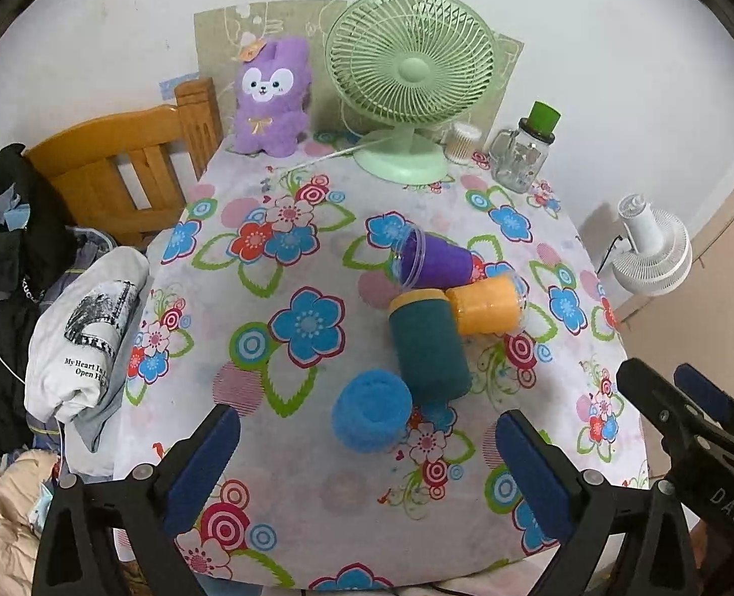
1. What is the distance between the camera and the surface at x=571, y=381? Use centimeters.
Close to 33.8 centimeters.
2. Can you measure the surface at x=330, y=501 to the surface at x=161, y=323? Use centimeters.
I get 27.9 centimeters.
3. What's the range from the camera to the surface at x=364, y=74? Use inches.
Its depth is about 12.2 inches.
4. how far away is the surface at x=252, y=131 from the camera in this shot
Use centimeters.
Roughly 45.5 centimeters.
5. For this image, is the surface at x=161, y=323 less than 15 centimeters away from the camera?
no
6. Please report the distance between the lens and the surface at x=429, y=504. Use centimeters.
Somewhere near 25.0 centimeters.
